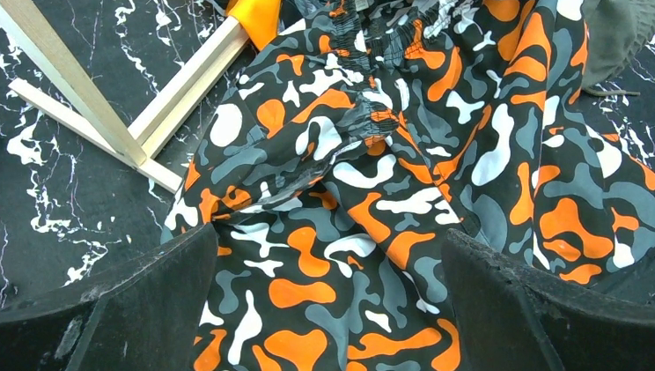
Q1. Are the camera and the spot at pixel column 613, row 336 separated by more than 3 centimetres?
(A) No
(B) Yes
A1. B

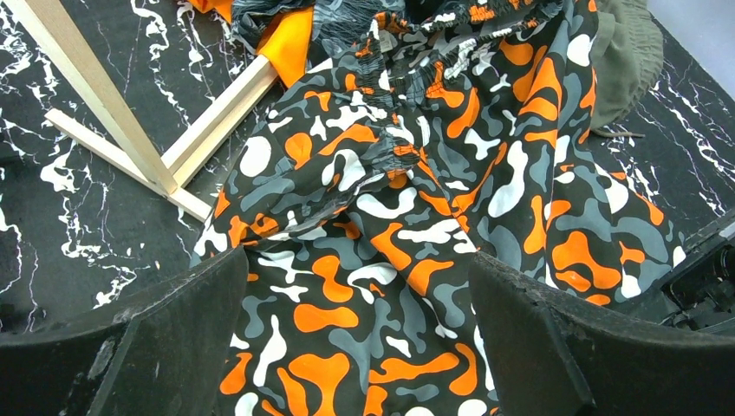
Q2. Are the camera and the spot at pixel column 594, row 204 separated by more than 20 centimetres?
(A) No
(B) Yes
A2. B

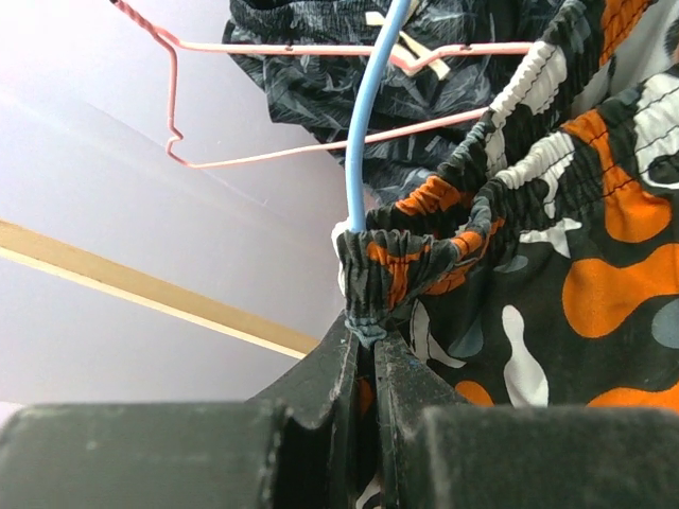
Q3. Are the camera and the spot at pixel column 242, row 28 separated by more than 33 centimetres?
(A) Yes
(B) No
A3. A

